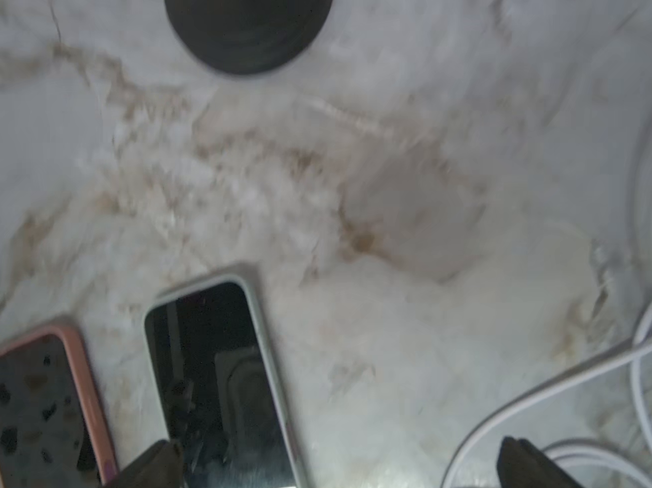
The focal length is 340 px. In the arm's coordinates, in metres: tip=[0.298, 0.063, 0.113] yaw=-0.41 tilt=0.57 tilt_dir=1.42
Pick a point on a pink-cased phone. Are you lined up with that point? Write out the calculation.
Pink-cased phone: at (38, 443)
Going straight down, the gripper lands at: (374, 374)
Error right in the image ≈ -0.210 m
Error up in the image ≈ -0.046 m
Image right, in the arm's axes = (cos(yaw), sin(yaw)) = (cos(-0.41), sin(-0.41)) = (0.917, -0.399)
Image up, in the arm's axes = (-sin(yaw), cos(yaw)) = (0.399, 0.917)
Move = error right × image right + error up × image up = -0.210 × (0.917, -0.399) + (-0.046) × (0.399, 0.917) = (-0.211, 0.042) m
Target = tip + move = (0.298, 0.063) + (-0.211, 0.042) = (0.087, 0.105) m
Distance to move = √((-0.211)² + 0.042²) = 0.215 m
Lined up (within 0.02 m)? 0.215 ≥ 0.02, so no
